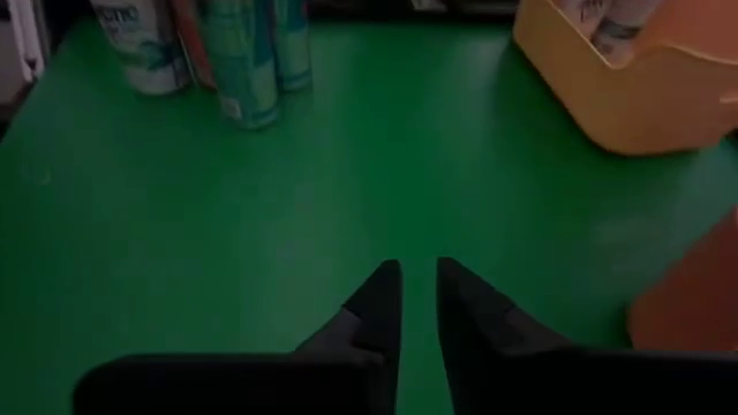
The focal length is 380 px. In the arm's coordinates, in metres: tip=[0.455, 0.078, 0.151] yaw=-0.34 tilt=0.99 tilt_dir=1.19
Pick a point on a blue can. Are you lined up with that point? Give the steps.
Blue can: pixel (298, 39)
Spot straight below the gripper: (377, 382)
Gap right in the picture ≈ -0.076 m
Gap up in the picture ≈ 0.282 m
Picture right, in the arm's axes = (cos(yaw), sin(yaw)) = (cos(-0.34), sin(-0.34)) = (0.943, -0.333)
Picture up, in the arm's axes = (-sin(yaw), cos(yaw)) = (0.333, 0.943)
Move = gap right * picture right + gap up * picture up = -0.076 * (0.943, -0.333) + 0.282 * (0.333, 0.943) = (0.022, 0.291) m
New position = tip + move = (0.455, 0.078) + (0.022, 0.291) = (0.477, 0.369) m
Length of the move = sqrt(0.022^2 + 0.291^2) = 0.292 m
Lined up (within 0.02 m)? 0.292 >= 0.02, so no
